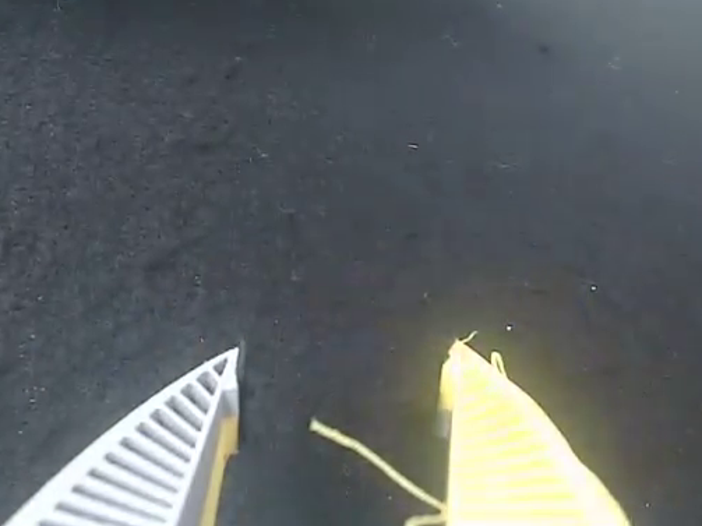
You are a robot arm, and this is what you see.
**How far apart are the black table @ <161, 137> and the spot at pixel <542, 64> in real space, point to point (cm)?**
About 20.0 cm, straight-line.

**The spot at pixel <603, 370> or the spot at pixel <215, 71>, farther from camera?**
The spot at pixel <215, 71> lies farther out.

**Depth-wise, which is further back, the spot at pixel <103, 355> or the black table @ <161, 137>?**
That would be the black table @ <161, 137>.

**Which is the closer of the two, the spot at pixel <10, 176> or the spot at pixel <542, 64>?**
Closer: the spot at pixel <10, 176>

